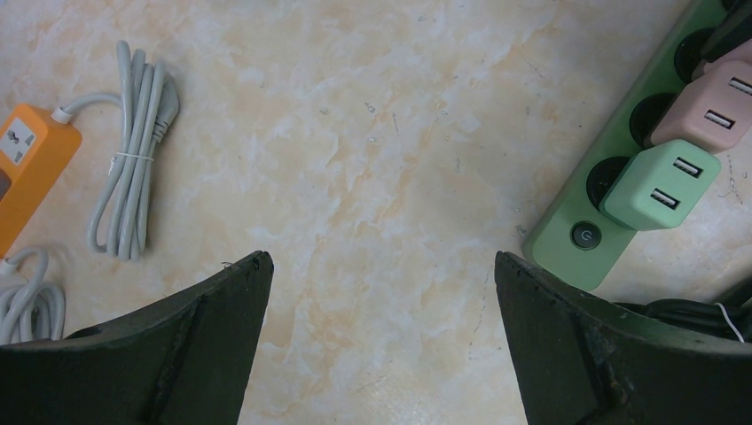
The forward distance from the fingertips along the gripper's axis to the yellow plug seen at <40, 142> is 18 centimetres.
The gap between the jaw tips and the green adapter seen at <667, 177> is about 14 centimetres.
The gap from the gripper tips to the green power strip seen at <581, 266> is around 14 centimetres.
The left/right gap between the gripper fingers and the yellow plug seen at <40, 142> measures 30 centimetres left.
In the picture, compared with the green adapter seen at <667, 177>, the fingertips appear lower.
